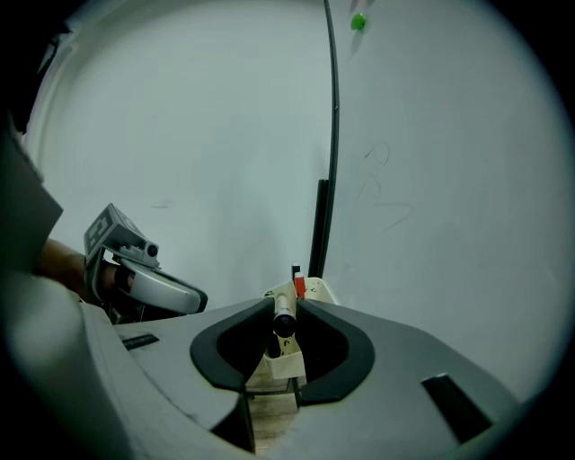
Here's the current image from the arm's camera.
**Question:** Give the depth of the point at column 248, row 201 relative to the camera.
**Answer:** Looks like 22.8 in.

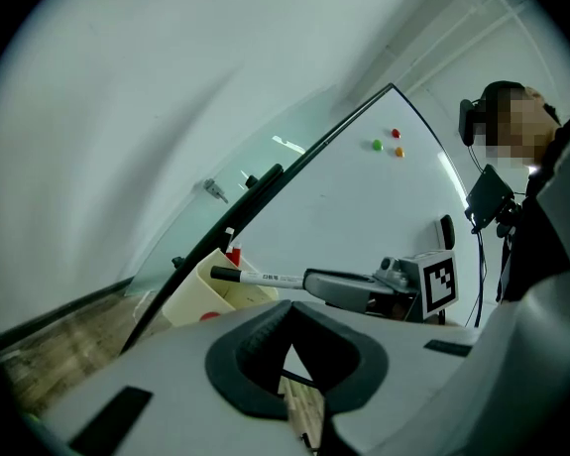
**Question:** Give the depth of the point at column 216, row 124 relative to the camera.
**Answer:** Looks like 20.6 in.

